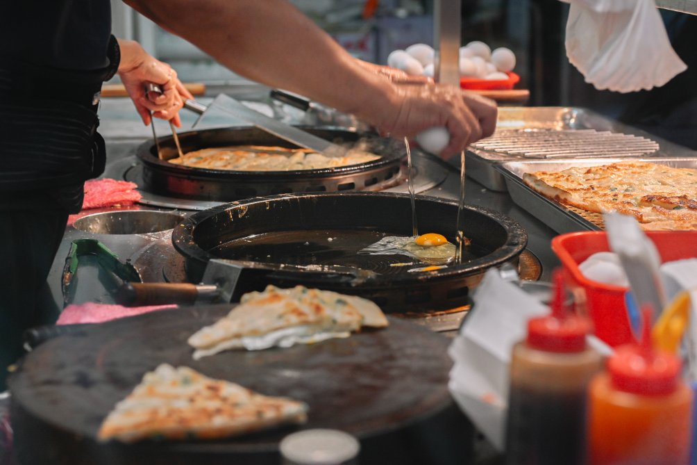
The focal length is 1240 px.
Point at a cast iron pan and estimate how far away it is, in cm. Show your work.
Pixel: (342, 240)
Edges: (172, 237), (521, 251)
Apparent size = √((521 − 172)² + (251 − 237)²) = 349 px
Physical size ≈ 45.1 cm
Distance = focal length × physical size ÷ apparent size = 1240 × 45.1 ÷ 349 = 160.2 cm
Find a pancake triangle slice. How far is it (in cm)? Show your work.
Pixel: (194, 408)
Edges: (104, 420), (307, 406)
Apparent size = √((307 − 104)² + (420 − 406)²) = 203 px
Physical size ≈ 15.7 cm
Distance = focal length × physical size ÷ apparent size = 1240 × 15.7 ÷ 203 = 95.9 cm
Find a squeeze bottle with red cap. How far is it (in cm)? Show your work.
Pixel: (550, 388)
Edges: (539, 463), (560, 272)
Apparent size = √((560 − 539)² + (463 − 272)²) = 192 px
Physical size ≈ 13.4 cm
Distance = focal length × physical size ÷ apparent size = 1240 × 13.4 ÷ 192 = 86.5 cm
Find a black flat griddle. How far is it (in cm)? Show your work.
Pixel: (298, 371)
Edges: (12, 400), (448, 374)
Apparent size = √((448 − 12)² + (400 − 374)²) = 437 px
Physical size ≈ 36.8 cm
Distance = focal length × physical size ÷ apparent size = 1240 × 36.8 ÷ 437 = 104.4 cm
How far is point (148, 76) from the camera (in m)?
2.03
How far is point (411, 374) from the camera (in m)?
1.06
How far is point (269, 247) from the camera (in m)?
1.62
